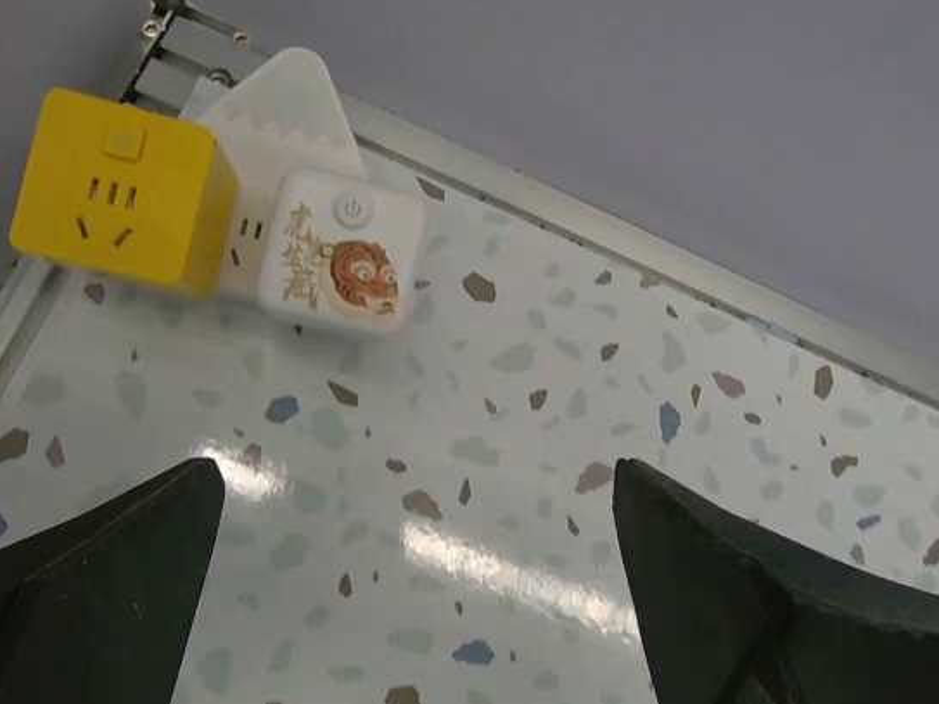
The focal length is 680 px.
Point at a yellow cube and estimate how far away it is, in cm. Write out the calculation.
Location: (127, 192)
Endpoints: (26, 166), (230, 218)
Size in the image = sqrt((230 - 26)^2 + (218 - 166)^2) = 211 px
True size ≈ 7.5 cm
Distance from the camera = focal length * true size / size in the image = 680 * 7.5 / 211 = 24.2 cm
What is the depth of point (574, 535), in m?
0.334
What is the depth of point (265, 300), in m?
0.244
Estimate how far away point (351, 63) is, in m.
0.345
